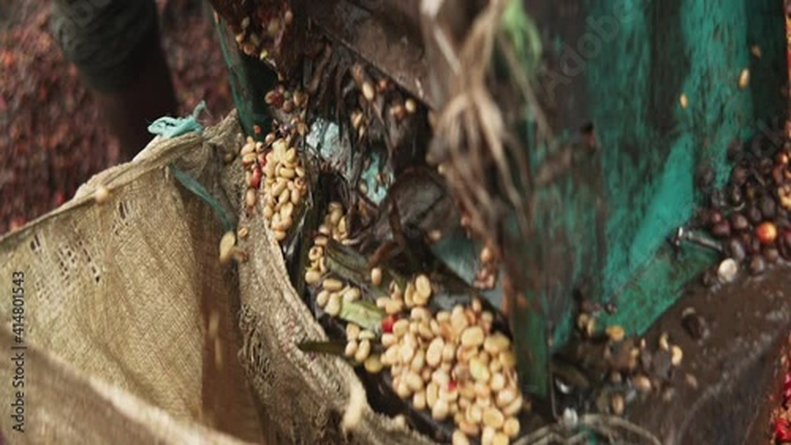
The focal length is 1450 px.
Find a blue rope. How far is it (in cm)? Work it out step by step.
Position in the image: (177, 124)
Edge pixels: (149, 132), (204, 108)
Apparent size = sqrt((204 - 149)**2 + (132 - 108)**2) = 60 px
Real size ~ 5.5 cm
Distance from the camera = focal length * real size / apparent size = 1450 * 5.5 / 60 = 132.9 cm
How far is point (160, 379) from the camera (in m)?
1.29
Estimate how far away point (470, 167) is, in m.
0.89
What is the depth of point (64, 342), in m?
1.20
